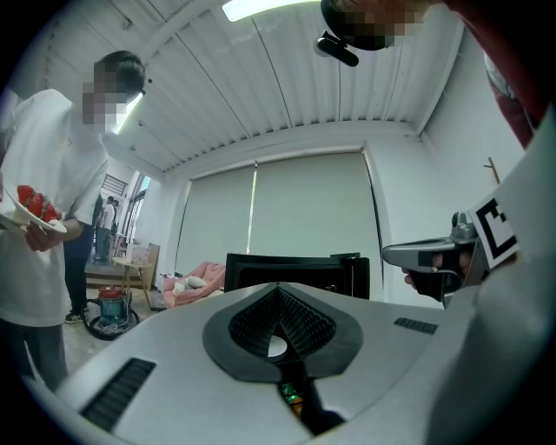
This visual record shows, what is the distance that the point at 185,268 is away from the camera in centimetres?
208.7

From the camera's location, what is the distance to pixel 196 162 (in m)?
2.399

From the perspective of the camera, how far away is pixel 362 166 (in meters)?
1.691

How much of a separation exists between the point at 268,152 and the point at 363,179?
1.523 meters

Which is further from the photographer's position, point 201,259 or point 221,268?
point 201,259

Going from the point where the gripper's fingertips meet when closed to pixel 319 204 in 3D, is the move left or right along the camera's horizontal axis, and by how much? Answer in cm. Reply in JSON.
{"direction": "right", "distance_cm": 56.4}

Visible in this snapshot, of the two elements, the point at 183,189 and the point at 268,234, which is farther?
the point at 183,189

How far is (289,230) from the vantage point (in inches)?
68.98

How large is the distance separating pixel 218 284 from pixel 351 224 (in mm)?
1804

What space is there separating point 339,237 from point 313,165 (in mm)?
1148

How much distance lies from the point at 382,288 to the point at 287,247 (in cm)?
132.9

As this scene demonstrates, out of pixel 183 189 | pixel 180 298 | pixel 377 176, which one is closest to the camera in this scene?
pixel 180 298

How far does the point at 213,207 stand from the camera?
224.2cm

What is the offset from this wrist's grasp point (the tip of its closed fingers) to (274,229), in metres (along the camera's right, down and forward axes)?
(-0.041, 0.077, 1.702)

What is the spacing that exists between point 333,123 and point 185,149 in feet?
9.130

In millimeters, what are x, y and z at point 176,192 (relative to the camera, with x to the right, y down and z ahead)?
(-2225, -622, 2462)

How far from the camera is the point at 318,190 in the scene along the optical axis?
178.6 centimetres

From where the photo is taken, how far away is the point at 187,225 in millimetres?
2335

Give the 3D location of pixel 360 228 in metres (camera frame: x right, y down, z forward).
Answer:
(1.056, 0.098, 1.512)

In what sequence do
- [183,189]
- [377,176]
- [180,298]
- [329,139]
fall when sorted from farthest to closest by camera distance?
[183,189], [329,139], [377,176], [180,298]

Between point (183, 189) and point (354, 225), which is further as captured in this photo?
point (183, 189)

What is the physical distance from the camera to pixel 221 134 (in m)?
1.927

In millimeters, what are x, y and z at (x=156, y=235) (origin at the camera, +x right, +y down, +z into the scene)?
(-2726, 351, 2345)

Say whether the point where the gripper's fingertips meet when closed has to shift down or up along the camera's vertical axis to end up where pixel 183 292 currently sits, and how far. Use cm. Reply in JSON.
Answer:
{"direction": "down", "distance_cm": 66.4}

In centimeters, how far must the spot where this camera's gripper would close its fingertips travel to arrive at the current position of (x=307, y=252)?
159.2

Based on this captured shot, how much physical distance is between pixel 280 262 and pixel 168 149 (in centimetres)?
328.0

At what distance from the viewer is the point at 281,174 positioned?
201.6 centimetres
